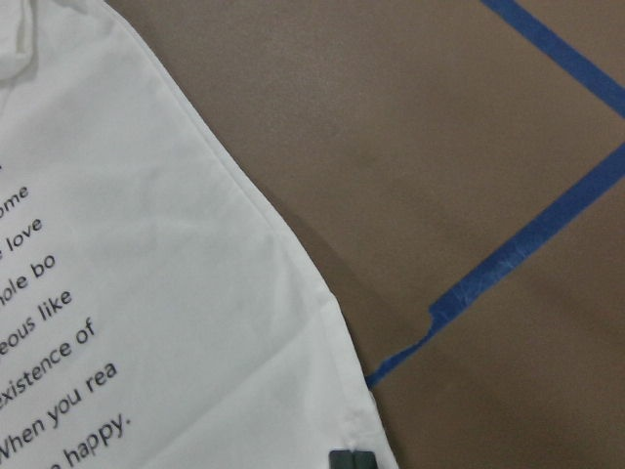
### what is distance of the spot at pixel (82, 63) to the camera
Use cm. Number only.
26

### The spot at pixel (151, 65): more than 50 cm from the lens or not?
no

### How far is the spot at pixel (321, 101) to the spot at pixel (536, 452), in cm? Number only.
17

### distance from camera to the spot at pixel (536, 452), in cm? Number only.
17

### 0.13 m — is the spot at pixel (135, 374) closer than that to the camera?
no

